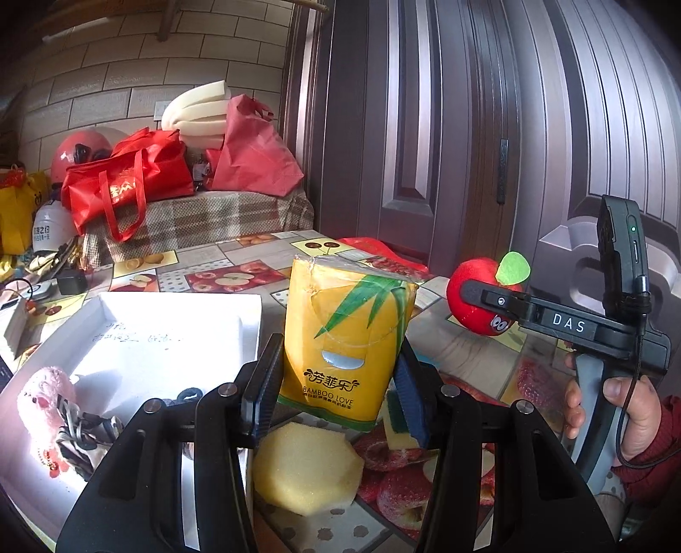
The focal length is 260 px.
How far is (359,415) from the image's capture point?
3.99 inches

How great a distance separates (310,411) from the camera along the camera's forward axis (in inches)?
4.17

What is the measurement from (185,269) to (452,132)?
2.437 feet

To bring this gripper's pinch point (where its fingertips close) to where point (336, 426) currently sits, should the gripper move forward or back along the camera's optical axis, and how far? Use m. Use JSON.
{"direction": "forward", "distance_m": 0.051}

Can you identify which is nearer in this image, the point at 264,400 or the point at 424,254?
the point at 264,400

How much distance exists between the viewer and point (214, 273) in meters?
0.44

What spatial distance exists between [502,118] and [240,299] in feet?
1.93

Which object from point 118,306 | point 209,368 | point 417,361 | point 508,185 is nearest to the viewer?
point 417,361

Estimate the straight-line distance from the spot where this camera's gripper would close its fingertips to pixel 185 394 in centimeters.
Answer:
12.2

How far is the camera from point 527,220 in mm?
500

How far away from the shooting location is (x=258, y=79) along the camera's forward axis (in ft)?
2.83

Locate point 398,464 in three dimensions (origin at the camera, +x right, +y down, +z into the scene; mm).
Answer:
(42, 129, 146)

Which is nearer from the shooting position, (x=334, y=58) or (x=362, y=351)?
(x=362, y=351)

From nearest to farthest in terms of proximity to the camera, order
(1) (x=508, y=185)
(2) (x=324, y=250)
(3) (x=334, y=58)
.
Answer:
1. (1) (x=508, y=185)
2. (2) (x=324, y=250)
3. (3) (x=334, y=58)

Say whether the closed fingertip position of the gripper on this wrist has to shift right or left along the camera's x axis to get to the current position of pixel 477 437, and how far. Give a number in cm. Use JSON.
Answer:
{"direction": "right", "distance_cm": 3.8}

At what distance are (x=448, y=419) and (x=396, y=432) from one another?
0.428 ft

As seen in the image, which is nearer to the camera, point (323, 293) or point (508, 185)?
point (323, 293)

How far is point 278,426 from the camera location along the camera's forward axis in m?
0.18

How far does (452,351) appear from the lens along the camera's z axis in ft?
0.90

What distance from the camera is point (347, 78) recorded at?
0.74 m

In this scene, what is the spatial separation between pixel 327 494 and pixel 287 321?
9.9 cm

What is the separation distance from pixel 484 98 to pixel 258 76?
942mm

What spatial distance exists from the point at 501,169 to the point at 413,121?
40.1 cm

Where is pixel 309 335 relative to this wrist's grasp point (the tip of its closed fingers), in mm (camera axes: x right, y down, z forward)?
(-11, -12, -29)

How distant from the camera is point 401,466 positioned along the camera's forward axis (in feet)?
0.47

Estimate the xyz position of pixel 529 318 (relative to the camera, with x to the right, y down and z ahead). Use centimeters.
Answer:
(10.6, 2.2, 11.5)

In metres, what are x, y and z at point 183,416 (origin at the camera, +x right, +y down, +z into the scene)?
(-0.050, 0.045, 0.066)
